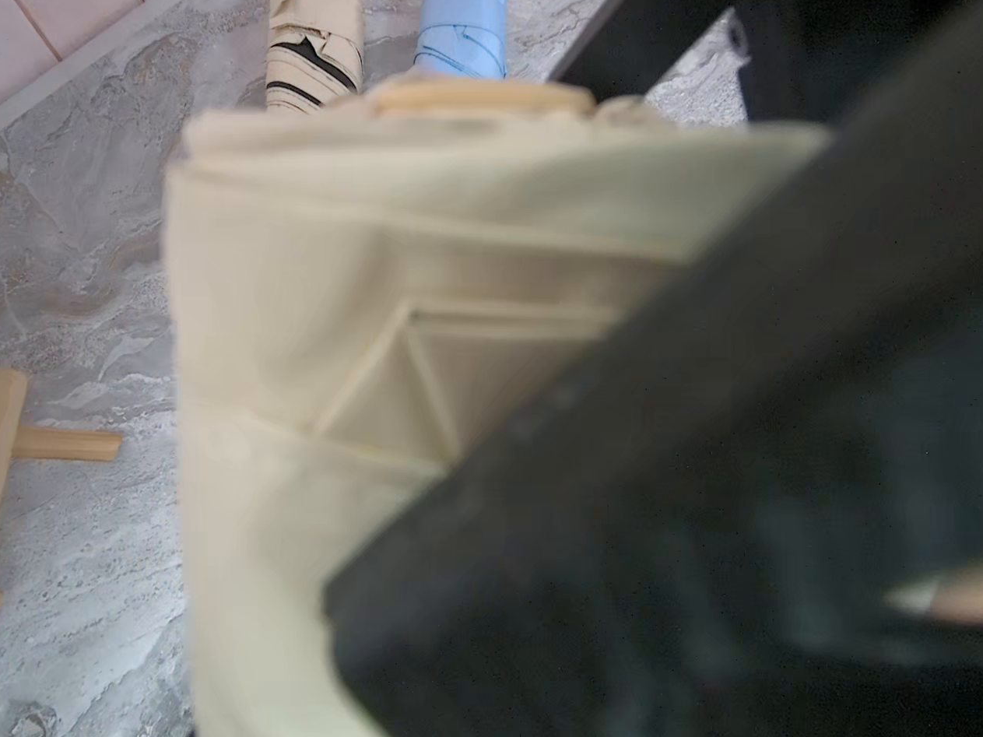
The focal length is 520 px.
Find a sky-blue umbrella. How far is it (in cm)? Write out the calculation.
Location: (462, 22)
Edges: (421, 9), (505, 20)
Apparent size = sqrt((505 - 421)**2 + (20 - 9)**2) = 85 px
Actual size ~ 5.9 cm
Depth = focal length * actual size / apparent size = 520 * 5.9 / 85 = 36.1 cm
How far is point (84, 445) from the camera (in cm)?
27.5
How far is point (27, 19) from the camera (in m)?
0.348
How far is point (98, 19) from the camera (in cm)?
38.2
